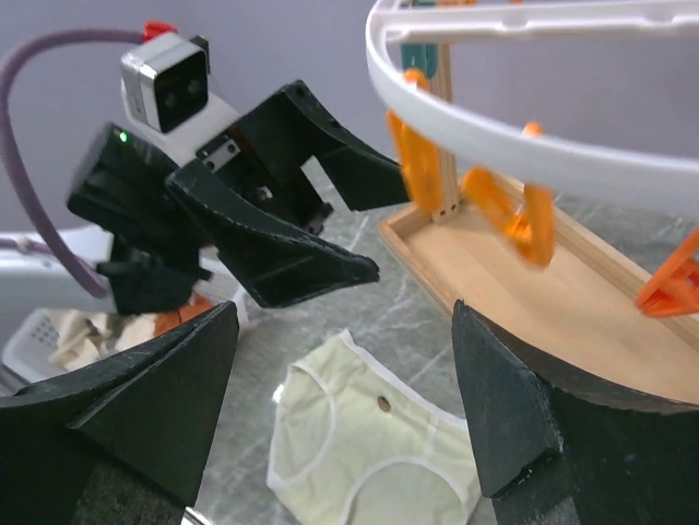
farther item, the surface at [526, 269] vs the surface at [180, 60] = the surface at [526, 269]
deeper of the surface at [314, 503] and the surface at [585, 393] = the surface at [314, 503]
camera depth of the surface at [103, 457] = 7 centimeters
the surface at [103, 457] to the surface at [180, 60] straight line = 22 centimeters
the surface at [39, 136] compared to the surface at [213, 337], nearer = the surface at [213, 337]
